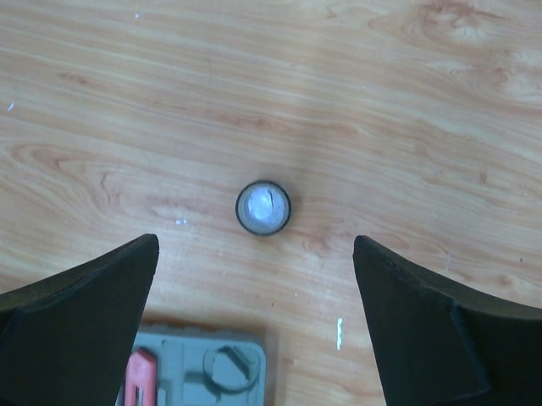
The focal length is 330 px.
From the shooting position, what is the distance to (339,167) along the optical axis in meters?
0.254

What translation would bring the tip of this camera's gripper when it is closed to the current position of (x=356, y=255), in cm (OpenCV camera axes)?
(4.6, 0.5, 0.0)

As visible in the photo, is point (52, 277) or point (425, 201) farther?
point (425, 201)

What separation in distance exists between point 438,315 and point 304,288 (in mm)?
191

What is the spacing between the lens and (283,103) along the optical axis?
25.2 centimetres

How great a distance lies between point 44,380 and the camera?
0.075 meters

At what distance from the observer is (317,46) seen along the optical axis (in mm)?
247

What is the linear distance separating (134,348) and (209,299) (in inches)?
2.83

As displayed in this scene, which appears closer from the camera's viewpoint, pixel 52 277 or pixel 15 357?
pixel 15 357

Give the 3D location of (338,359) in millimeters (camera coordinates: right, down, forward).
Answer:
(57, 130, 266)

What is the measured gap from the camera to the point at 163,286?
10.56 inches

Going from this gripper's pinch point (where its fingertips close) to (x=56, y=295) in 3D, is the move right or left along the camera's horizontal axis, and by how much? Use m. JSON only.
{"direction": "left", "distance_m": 0.046}

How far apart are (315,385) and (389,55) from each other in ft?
0.878

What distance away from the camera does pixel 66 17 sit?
0.834 ft

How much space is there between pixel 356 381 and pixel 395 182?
0.540ft

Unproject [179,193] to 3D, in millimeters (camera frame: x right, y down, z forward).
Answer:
(-70, -6, 261)

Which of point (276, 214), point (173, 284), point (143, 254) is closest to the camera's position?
point (143, 254)

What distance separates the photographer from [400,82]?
24.7cm

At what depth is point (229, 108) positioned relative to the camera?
0.254 m

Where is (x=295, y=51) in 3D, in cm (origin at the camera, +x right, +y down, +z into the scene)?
(2.1, -11.3, 24.8)

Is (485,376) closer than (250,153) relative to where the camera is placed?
Yes

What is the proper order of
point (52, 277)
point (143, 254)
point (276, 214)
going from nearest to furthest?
point (52, 277), point (143, 254), point (276, 214)

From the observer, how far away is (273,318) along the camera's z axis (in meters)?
0.266

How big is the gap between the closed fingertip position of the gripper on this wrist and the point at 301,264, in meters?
0.121

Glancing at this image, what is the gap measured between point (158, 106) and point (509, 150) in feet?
0.890

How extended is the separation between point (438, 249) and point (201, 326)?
199 mm

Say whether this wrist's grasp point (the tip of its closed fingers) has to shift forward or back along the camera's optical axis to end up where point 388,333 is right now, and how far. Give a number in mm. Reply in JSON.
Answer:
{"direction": "back", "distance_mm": 41}
